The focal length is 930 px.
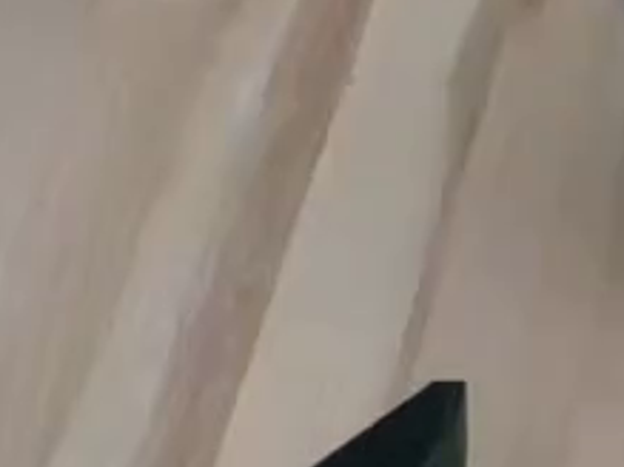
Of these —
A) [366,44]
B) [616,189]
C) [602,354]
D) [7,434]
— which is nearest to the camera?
[602,354]

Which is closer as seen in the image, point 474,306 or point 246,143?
point 474,306

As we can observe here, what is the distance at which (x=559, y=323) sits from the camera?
254mm

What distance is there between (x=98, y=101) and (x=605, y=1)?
172mm

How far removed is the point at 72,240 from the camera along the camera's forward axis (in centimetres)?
31.1

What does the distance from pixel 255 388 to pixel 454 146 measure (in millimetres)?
95

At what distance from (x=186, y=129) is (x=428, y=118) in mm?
79

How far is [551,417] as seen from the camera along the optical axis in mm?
244

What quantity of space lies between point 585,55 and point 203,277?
0.138m

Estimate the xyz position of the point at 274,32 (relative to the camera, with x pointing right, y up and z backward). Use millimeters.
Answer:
(-11, 68, -326)

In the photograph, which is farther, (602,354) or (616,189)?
(616,189)

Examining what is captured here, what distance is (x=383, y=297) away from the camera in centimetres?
27.3

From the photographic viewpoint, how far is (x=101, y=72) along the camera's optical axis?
0.338m

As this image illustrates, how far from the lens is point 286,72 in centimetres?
31.8

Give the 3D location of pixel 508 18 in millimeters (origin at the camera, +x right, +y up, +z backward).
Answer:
(65, 72, -304)

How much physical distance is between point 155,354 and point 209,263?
0.031 meters

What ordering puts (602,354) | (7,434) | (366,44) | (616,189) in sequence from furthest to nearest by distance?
(366,44) → (7,434) → (616,189) → (602,354)

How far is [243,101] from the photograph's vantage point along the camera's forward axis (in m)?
0.317

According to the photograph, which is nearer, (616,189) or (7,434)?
(616,189)

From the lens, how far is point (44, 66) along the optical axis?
13.59 inches

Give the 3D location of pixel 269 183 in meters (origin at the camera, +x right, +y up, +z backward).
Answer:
(-0.012, 0.015, -0.301)

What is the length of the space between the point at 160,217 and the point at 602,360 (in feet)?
0.472

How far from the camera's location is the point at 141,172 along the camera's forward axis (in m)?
0.316
